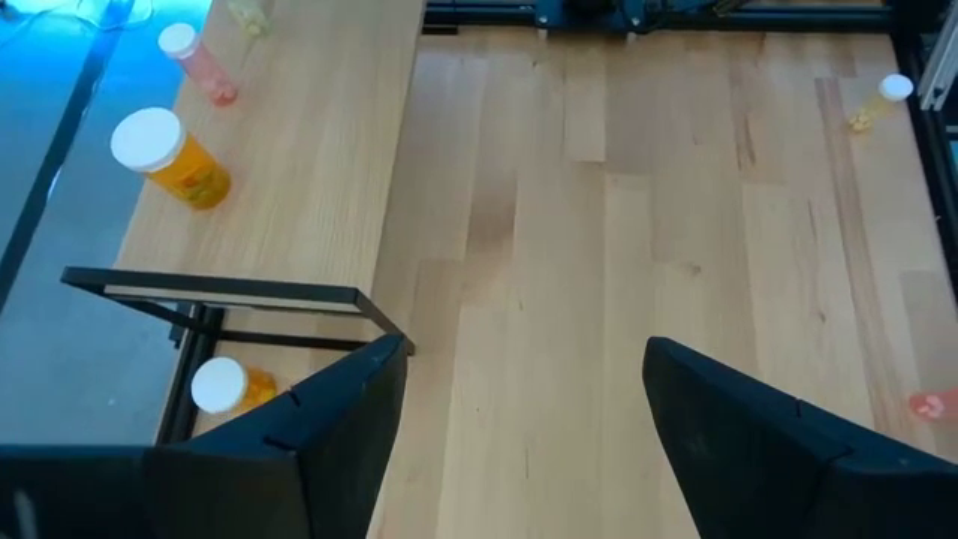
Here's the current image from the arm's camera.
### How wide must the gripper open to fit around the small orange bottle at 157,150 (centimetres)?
3.9

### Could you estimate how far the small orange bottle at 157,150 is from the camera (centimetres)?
31.6

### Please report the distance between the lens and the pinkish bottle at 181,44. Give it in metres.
0.350

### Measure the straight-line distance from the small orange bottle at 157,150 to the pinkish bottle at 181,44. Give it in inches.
3.6

